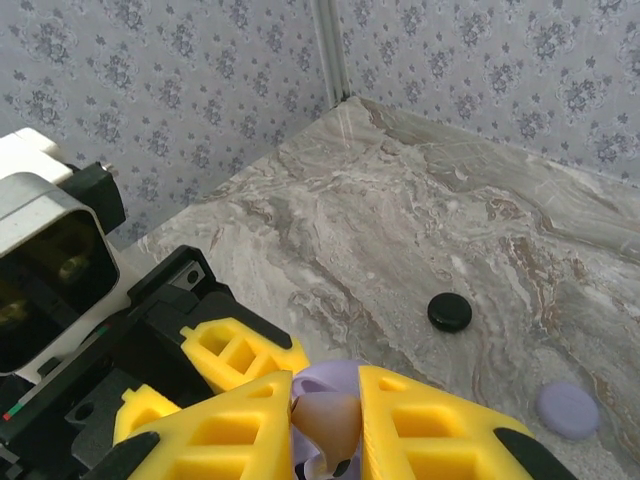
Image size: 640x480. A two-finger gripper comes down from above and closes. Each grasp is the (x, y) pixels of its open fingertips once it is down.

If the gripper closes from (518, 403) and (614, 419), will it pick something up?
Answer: Yes

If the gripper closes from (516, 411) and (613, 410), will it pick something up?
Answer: Yes

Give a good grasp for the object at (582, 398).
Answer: [[529, 386], [605, 443]]

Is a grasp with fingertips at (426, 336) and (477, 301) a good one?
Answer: Yes

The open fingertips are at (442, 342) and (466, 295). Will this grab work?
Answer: Yes

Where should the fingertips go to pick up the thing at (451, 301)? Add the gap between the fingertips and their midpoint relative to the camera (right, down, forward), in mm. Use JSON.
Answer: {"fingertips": [[419, 311], [480, 320]], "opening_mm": 69, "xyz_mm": [148, 89, 454]}

